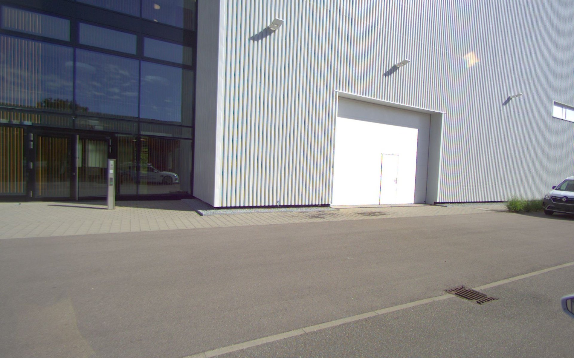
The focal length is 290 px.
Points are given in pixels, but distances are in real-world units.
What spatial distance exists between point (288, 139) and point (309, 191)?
6.64 feet

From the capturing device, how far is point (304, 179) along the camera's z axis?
35.9ft

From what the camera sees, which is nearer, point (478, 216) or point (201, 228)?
point (201, 228)

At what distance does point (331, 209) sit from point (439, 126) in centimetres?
778

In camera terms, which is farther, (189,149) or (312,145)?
(189,149)

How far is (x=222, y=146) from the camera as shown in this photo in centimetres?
941

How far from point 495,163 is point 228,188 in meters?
15.8

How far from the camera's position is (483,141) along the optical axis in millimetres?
16331

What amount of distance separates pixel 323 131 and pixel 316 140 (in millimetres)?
466

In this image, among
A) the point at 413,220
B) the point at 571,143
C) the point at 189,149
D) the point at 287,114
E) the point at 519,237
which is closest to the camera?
the point at 519,237

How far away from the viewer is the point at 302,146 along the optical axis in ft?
35.4

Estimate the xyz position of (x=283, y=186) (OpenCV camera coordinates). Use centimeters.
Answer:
(-21, 20, 1052)

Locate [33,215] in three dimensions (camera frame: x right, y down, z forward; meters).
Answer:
(-6.53, 0.84, 7.51)

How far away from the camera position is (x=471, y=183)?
1604 cm

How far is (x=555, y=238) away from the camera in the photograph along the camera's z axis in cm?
785

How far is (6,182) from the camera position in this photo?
9.90 m

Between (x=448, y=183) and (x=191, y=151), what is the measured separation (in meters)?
12.7

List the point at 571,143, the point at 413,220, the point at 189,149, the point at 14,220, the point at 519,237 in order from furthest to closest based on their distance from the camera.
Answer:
the point at 571,143, the point at 189,149, the point at 413,220, the point at 519,237, the point at 14,220

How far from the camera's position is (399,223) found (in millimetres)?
8730

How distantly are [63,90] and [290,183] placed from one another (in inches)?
338

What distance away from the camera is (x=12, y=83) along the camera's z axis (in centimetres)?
978

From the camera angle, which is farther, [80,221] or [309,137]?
[309,137]

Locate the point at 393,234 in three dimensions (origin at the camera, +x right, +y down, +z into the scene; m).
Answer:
(2.64, 1.29, 7.46)
